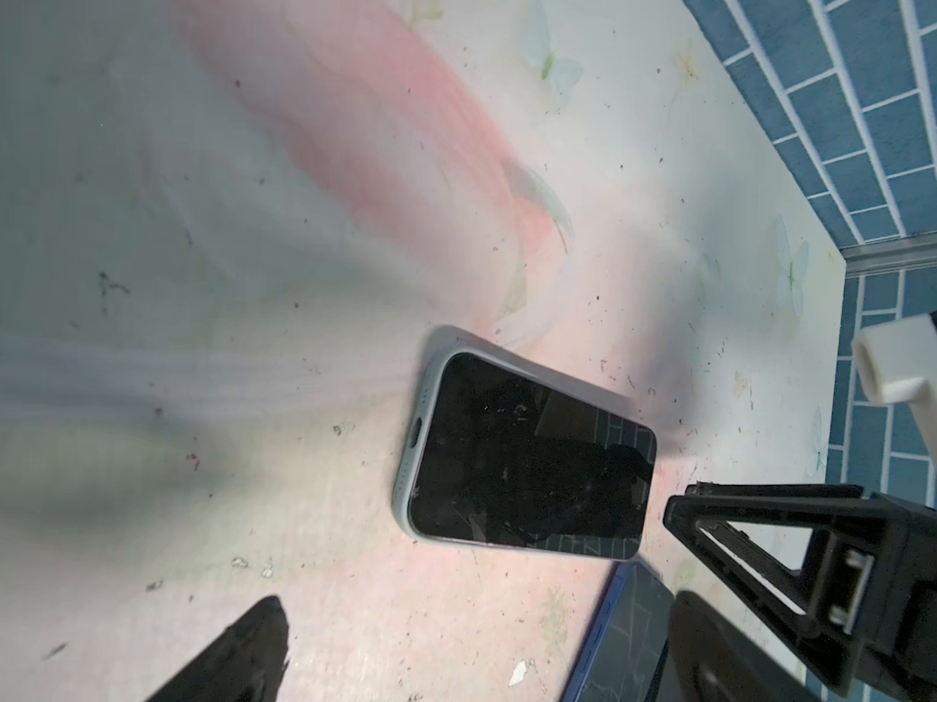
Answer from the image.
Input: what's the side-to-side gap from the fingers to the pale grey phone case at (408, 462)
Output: 2.4 cm to the left
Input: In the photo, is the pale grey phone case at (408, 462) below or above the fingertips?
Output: above
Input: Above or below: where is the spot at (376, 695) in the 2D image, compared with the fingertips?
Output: below
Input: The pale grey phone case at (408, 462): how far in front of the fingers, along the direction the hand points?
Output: approximately 6.2 cm
